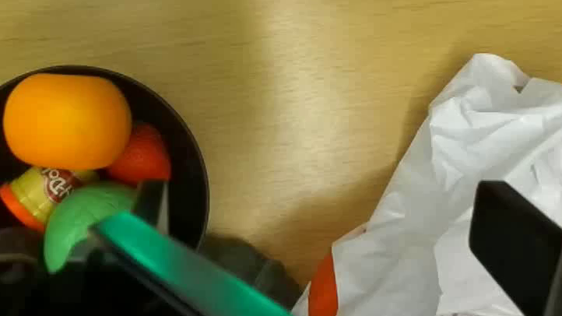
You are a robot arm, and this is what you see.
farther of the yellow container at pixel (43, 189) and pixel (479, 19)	pixel (479, 19)
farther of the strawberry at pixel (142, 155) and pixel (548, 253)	the strawberry at pixel (142, 155)
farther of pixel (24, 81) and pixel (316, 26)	pixel (316, 26)
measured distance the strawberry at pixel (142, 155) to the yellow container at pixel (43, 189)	7 cm
